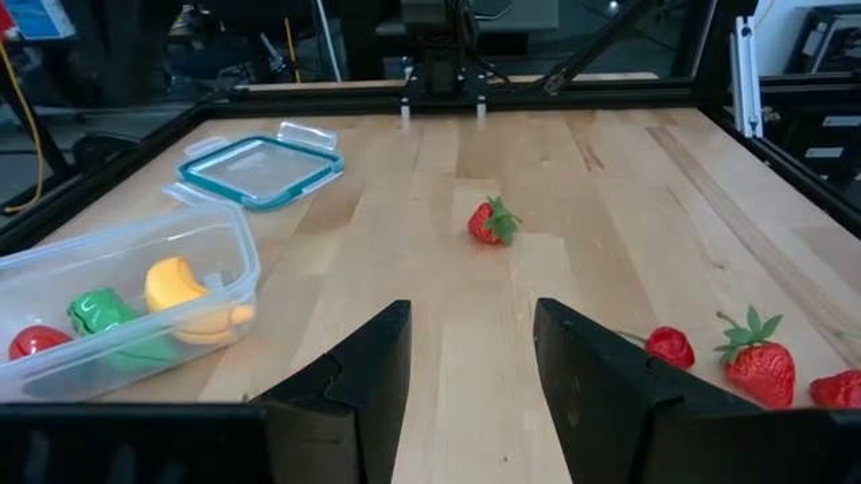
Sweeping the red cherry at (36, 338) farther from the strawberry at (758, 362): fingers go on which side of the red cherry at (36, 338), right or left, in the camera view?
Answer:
right
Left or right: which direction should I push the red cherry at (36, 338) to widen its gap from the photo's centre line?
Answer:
left
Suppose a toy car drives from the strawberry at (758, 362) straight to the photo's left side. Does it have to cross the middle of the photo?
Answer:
yes
